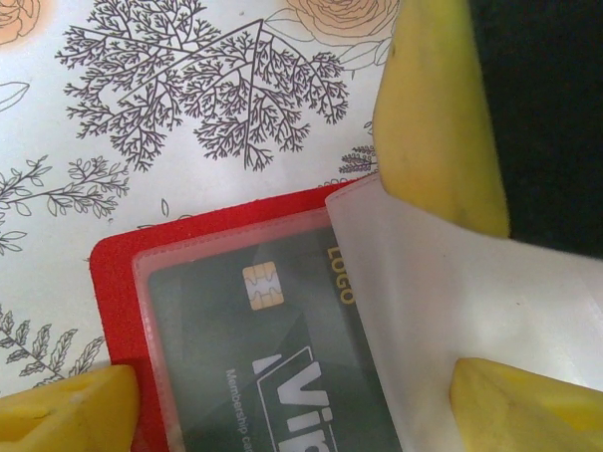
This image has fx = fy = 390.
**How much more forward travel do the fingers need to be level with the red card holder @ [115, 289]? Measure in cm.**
1.7 centimetres.

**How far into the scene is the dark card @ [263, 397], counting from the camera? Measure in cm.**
10.0 centimetres.

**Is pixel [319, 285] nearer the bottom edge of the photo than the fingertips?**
No.

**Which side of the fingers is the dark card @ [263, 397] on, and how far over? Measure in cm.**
Left: 0.8 centimetres.

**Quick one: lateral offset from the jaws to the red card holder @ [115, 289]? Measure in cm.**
Left: 4.8 centimetres.

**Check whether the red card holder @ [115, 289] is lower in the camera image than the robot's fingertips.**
No.

